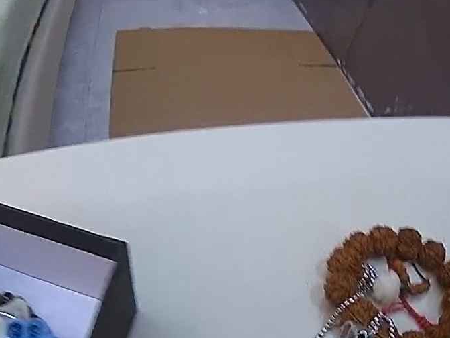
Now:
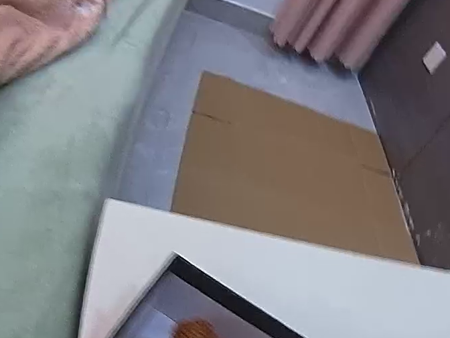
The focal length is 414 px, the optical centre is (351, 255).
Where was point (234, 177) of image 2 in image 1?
[168, 117]
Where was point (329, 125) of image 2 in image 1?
[259, 36]
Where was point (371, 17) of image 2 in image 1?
out of view
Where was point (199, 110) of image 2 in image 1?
[119, 67]
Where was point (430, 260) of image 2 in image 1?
hidden
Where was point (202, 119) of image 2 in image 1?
[124, 74]
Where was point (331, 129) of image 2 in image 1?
[262, 40]
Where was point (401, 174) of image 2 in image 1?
[347, 61]
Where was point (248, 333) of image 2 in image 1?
[41, 247]
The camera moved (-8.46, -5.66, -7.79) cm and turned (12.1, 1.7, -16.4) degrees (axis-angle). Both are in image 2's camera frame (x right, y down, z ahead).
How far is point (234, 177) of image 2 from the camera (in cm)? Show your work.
Match in image 1: (168, 117)
Lens distortion: too large to triangulate
Depth ≈ 100.2 cm
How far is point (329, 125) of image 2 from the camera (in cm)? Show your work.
Match in image 1: (259, 36)
Lens distortion: too large to triangulate
Depth ≈ 139.4 cm
